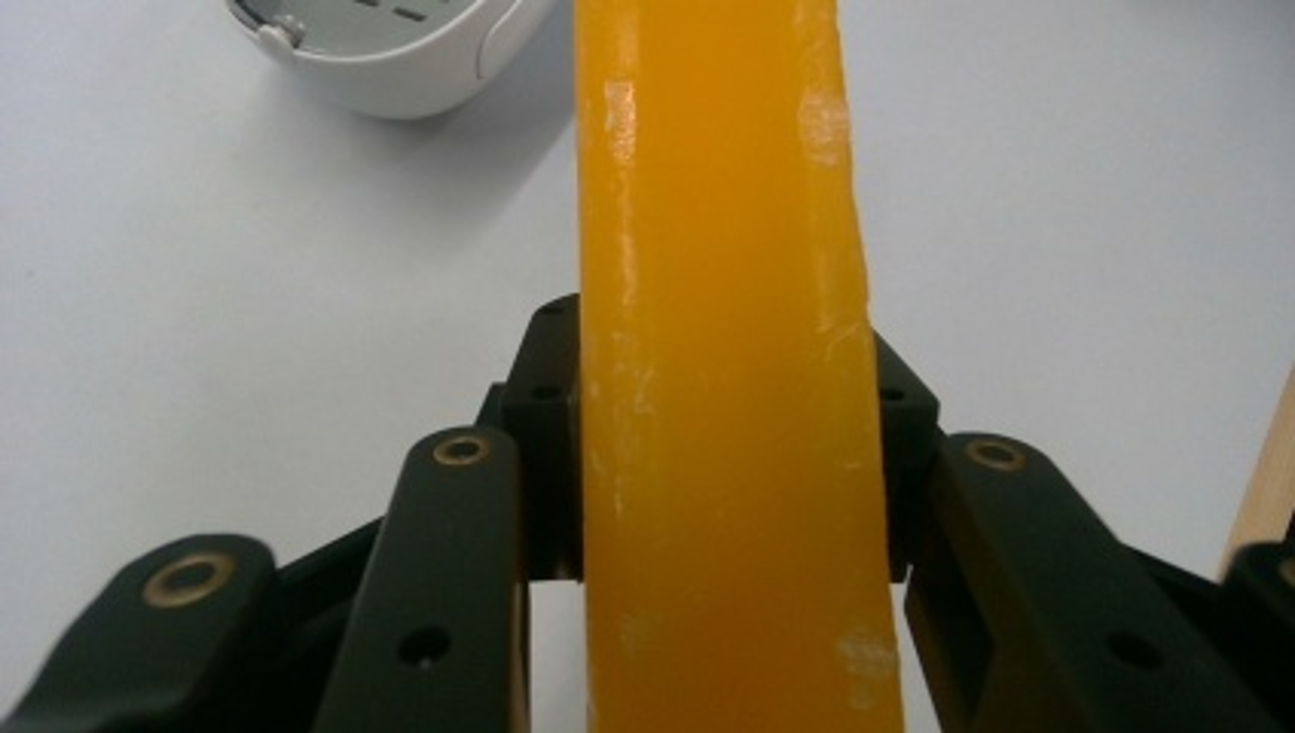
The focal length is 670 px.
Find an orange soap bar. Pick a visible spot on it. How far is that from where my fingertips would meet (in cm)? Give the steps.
Where the fingertips would meet: at (677, 338), depth: about 10.8 cm
Orange soap bar: at (734, 496), depth: about 7.2 cm
Forward = object depth - fingertip depth = 7.2 - 10.8 = -3.6 cm
Right of the fingertips: about 0.5 cm
Down from the fingertips: about 1.9 cm
Straight-line distance = sqrt(forward^2 + right^2 + down^2) = sqrt((-3.6)^2 + 0.5^2 + 1.9^2) = 4.1 cm
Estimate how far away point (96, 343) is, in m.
0.189
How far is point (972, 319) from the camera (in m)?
0.218
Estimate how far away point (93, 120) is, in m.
0.207
